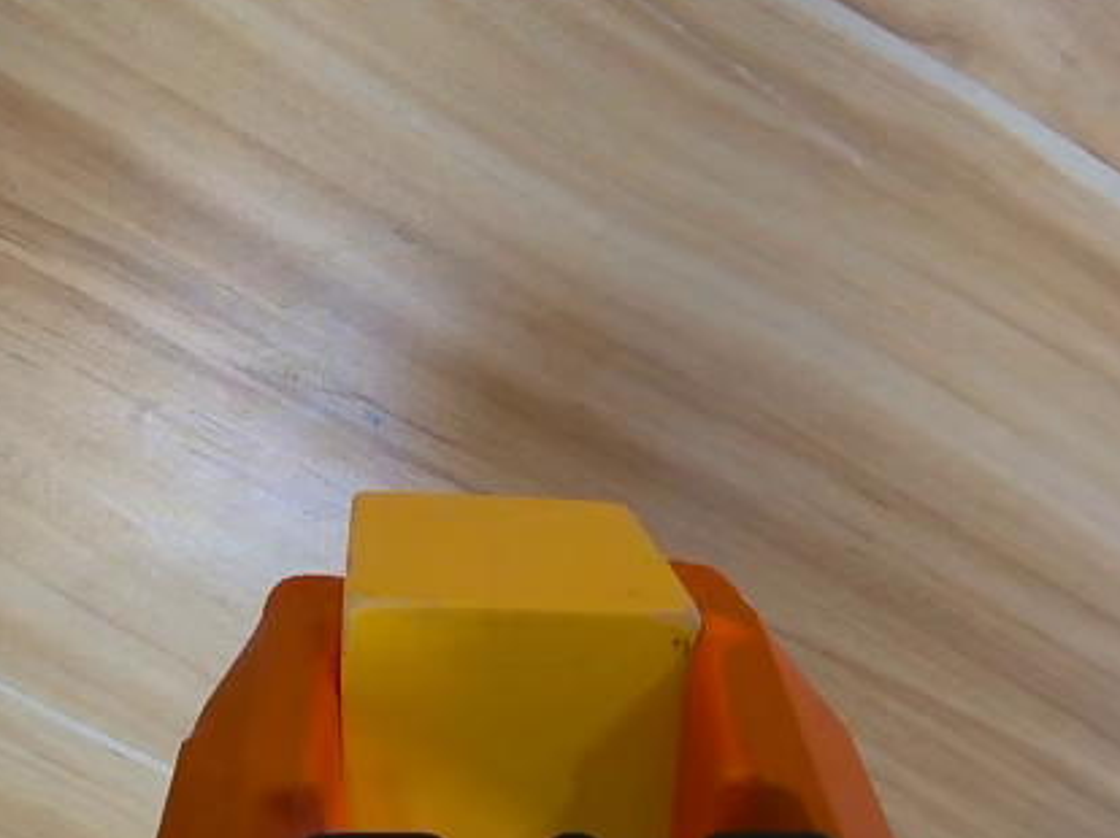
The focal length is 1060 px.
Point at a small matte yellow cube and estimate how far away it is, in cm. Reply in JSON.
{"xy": [518, 636], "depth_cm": 12.0}
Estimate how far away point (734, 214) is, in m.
0.22
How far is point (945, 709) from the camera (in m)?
0.25
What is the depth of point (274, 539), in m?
0.24
